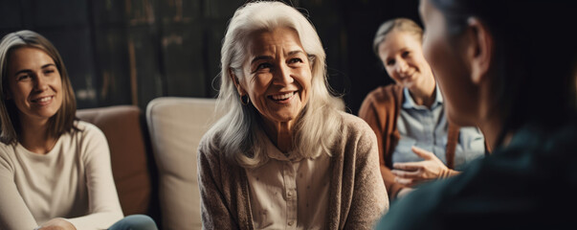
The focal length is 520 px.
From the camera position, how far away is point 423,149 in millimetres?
2025

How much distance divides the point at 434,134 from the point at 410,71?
27 centimetres

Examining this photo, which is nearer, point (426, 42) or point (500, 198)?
point (500, 198)

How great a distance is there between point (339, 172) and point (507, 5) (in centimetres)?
96

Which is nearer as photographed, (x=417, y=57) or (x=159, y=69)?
(x=417, y=57)

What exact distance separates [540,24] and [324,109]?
102cm

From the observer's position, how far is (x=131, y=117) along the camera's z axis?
7.50 ft

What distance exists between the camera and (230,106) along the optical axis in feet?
5.35

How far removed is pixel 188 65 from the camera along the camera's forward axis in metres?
2.59

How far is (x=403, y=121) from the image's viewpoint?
6.91ft

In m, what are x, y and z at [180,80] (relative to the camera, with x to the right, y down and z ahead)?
(-0.54, -0.18, 2.60)

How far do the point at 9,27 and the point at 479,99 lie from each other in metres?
2.38

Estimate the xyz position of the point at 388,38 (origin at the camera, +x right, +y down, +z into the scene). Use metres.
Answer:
(0.40, -0.31, 2.09)

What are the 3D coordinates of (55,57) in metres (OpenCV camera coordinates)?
(-0.83, -0.21, 1.85)

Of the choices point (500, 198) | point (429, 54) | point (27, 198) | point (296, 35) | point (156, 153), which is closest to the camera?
point (500, 198)

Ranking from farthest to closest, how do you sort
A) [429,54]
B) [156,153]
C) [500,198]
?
1. [156,153]
2. [429,54]
3. [500,198]

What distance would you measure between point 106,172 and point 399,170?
3.51ft

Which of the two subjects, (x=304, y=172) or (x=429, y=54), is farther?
(x=304, y=172)

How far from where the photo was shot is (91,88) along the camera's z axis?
8.44 ft

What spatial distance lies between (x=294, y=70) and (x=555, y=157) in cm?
99

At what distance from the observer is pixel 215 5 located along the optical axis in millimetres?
2543

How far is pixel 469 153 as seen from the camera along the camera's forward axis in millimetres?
1986

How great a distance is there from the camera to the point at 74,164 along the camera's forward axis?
1882mm
